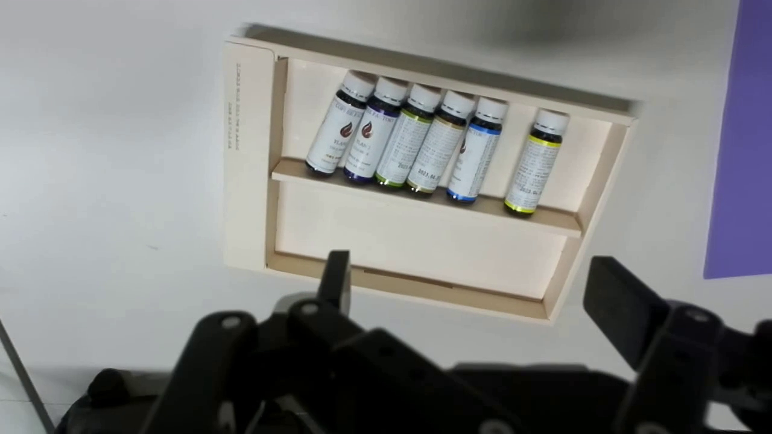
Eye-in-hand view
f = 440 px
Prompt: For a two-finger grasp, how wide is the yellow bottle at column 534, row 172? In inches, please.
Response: 1.0

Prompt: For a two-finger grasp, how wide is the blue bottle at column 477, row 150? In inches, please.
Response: 0.9

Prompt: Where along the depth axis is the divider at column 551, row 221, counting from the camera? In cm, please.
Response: 34.8

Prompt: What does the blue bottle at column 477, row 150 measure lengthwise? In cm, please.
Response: 7.9

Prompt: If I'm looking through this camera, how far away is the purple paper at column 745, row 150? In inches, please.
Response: 12.8

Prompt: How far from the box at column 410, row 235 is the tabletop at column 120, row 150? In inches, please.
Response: 9.7

